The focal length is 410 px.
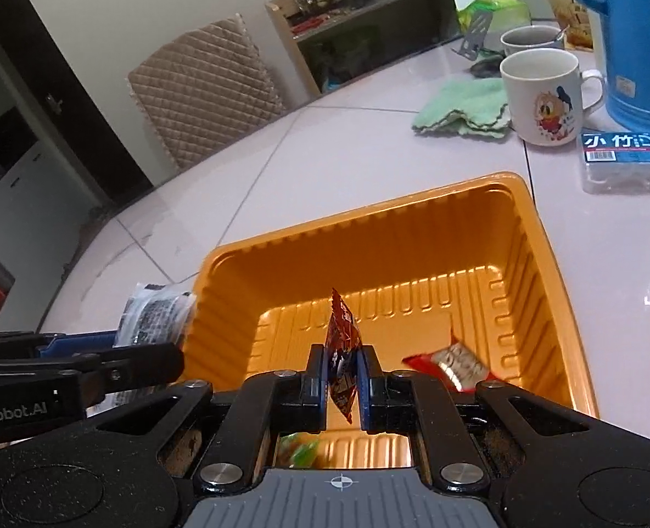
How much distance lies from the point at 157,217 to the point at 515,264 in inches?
22.87

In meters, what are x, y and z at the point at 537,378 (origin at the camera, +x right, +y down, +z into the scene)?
(0.122, 0.067, 0.208)

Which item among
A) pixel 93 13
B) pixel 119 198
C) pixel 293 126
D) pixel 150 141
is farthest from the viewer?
pixel 119 198

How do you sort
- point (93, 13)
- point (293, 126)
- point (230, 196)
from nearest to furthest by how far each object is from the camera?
1. point (230, 196)
2. point (293, 126)
3. point (93, 13)

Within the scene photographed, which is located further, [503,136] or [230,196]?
[230,196]

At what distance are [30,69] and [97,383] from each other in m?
3.500

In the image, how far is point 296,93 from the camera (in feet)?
4.883

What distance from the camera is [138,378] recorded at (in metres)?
0.147

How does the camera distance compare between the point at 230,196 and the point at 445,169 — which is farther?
the point at 230,196

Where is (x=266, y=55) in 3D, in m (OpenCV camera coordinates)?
(-0.222, -0.766, 1.368)

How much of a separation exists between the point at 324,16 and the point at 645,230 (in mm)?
1064

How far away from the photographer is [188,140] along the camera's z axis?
1280 mm

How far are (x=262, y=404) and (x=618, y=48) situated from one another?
0.439 meters

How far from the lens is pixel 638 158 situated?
0.269 metres

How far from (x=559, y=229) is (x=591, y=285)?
0.064 metres

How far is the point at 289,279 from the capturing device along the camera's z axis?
0.359 meters

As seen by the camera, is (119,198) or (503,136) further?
(119,198)

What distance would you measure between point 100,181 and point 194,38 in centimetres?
245.2

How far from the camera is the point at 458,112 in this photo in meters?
0.431

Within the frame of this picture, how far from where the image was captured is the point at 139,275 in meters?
0.548

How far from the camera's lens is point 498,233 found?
286 millimetres

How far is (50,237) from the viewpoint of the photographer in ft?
7.898

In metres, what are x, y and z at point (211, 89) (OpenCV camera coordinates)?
(-0.370, -0.556, 1.201)
